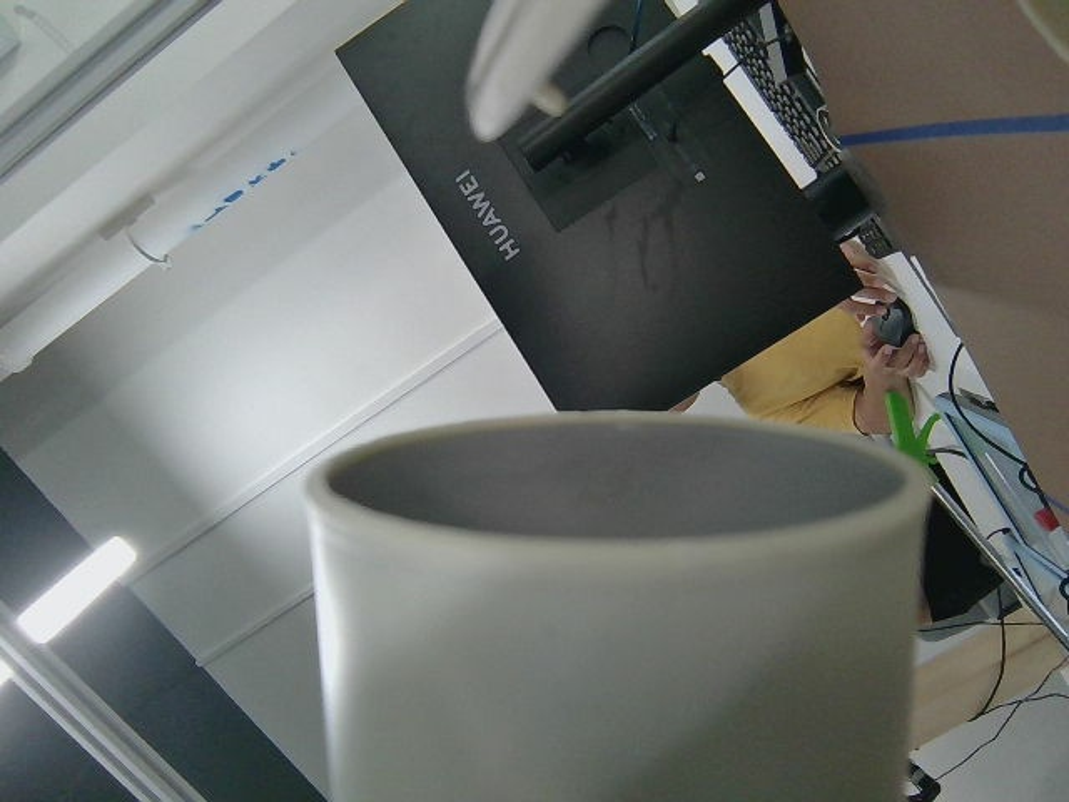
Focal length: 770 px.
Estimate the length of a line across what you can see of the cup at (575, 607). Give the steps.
Physical size ≈ 7.1 cm
Endpoints: (316, 607), (916, 607)
Size in pixels = 916 - 316 = 600 px
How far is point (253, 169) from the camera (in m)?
2.132
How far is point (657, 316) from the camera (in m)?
0.760
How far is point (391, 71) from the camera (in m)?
0.820
